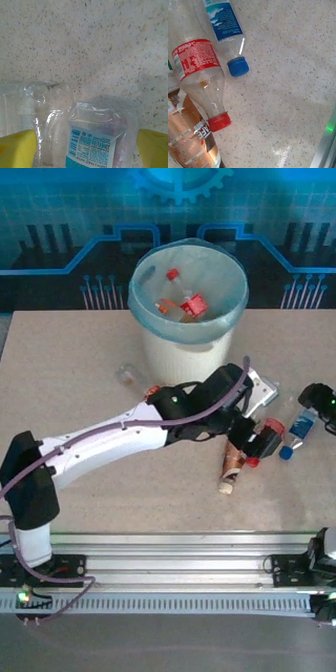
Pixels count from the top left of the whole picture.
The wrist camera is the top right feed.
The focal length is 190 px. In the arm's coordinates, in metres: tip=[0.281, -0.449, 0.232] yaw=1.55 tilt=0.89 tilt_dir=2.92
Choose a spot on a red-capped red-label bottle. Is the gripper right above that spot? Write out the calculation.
Red-capped red-label bottle: pixel (197, 67)
Spot straight below the gripper: (214, 138)
Offset right in the image ≈ -0.033 m
Offset up in the image ≈ 0.087 m
Image right, in the arm's axes = (cos(yaw), sin(yaw)) = (cos(1.55), sin(1.55)) = (0.021, 1.000)
Image up, in the arm's axes = (-sin(yaw), cos(yaw)) = (-1.000, 0.021)
Move = offset right × image right + offset up × image up = -0.033 × (0.021, 1.000) + 0.087 × (-1.000, 0.021) = (-0.088, -0.031) m
Goal = tip + move = (0.281, -0.449) + (-0.088, -0.031) = (0.193, -0.480) m
Distance to move = √((-0.088)² + (-0.031)²) = 0.093 m
Lined up (within 0.02 m)? 0.093 ≥ 0.02, so no
